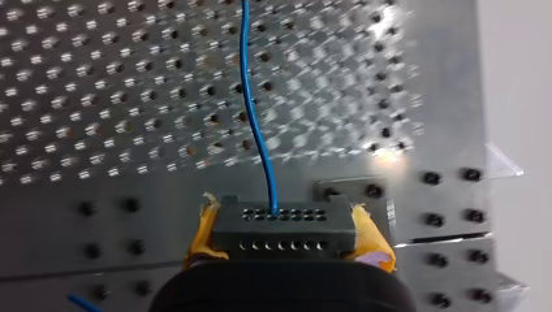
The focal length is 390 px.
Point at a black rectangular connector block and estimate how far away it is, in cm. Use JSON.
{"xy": [309, 232], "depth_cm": 11.0}
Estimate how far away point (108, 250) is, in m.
0.275
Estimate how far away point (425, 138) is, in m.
0.278
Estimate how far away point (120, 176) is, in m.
0.272
